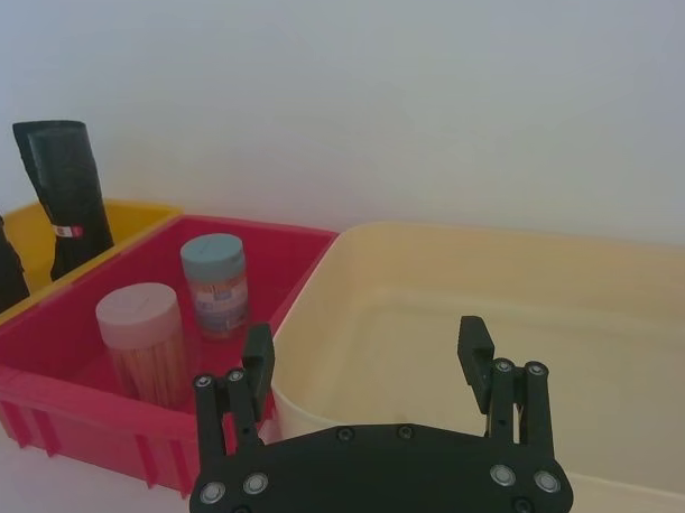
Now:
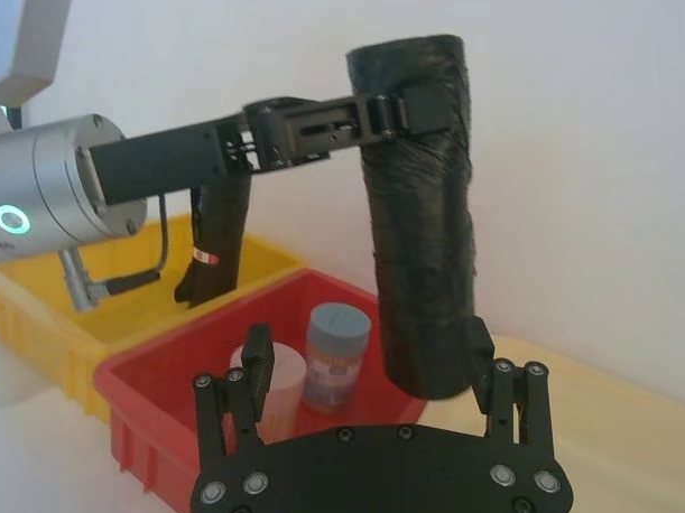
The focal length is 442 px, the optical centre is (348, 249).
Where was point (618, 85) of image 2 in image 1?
out of view
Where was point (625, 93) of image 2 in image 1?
out of view
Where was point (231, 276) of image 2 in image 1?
[103, 239]
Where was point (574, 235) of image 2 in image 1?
[411, 109]
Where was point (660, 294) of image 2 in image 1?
[494, 141]
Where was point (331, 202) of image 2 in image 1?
[187, 143]
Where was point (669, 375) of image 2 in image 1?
[520, 212]
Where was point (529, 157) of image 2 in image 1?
[350, 44]
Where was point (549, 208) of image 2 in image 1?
[383, 89]
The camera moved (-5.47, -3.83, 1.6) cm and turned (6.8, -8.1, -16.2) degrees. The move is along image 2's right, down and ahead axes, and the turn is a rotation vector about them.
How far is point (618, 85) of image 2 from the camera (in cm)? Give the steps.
Match in image 1: out of view, so can't triangulate
Depth by eye ~ 32.4 cm
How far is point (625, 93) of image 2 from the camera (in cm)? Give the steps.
Match in image 1: out of view, so can't triangulate
Depth by eye ~ 32.3 cm
